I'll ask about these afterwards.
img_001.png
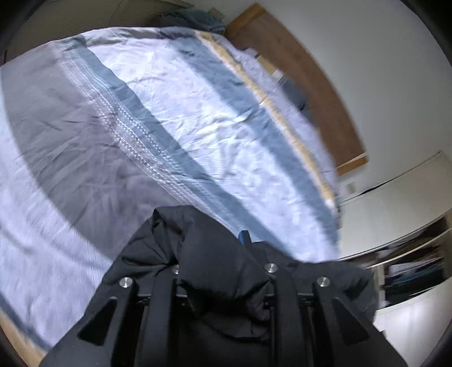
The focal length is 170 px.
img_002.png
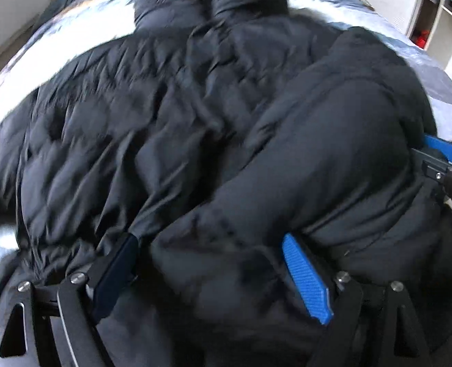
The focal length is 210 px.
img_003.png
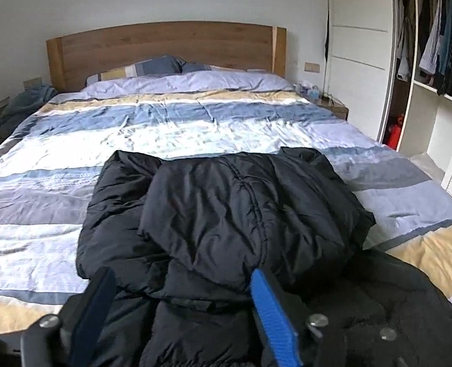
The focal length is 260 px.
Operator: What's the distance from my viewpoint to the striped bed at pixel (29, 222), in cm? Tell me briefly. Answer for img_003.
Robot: 38.5 cm from the camera.
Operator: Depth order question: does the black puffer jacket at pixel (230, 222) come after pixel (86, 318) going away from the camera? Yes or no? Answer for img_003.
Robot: yes
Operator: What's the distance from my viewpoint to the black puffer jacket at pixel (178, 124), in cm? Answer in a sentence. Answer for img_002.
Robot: I'd estimate 15.3 cm.
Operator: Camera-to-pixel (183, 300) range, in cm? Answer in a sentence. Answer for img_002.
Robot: It's 9.2 cm away.
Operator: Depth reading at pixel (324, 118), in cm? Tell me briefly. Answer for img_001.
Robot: 120.0 cm from the camera.
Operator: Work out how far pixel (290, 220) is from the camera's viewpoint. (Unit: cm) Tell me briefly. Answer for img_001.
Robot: Roughly 54.5 cm from the viewpoint.
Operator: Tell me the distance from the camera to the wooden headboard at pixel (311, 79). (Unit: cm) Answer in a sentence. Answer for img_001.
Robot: The camera is 103.4 cm from the wooden headboard at pixel (311, 79).
